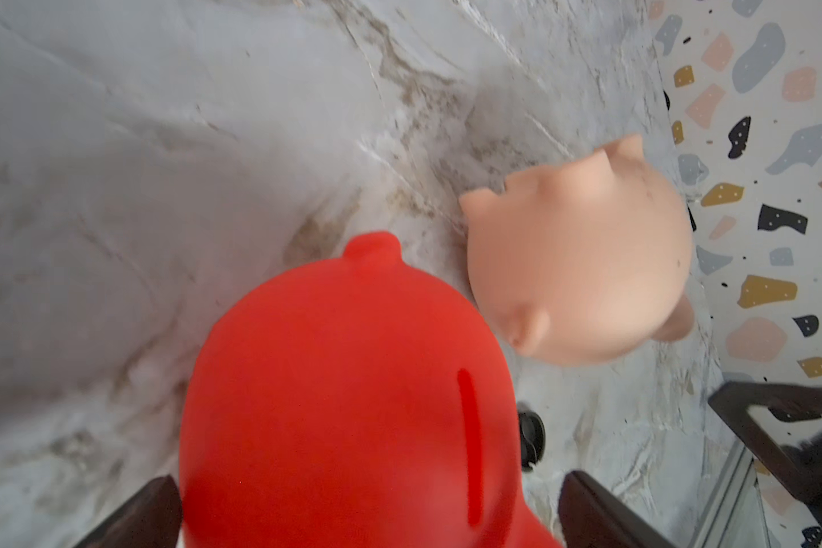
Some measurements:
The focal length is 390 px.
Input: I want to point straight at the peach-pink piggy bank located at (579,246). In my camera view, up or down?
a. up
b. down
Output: a
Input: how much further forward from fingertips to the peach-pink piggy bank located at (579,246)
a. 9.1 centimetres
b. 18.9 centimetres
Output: a
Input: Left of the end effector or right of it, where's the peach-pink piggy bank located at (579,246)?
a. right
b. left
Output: a
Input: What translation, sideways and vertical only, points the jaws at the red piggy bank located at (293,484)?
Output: left by 1.6 centimetres / up by 1.7 centimetres
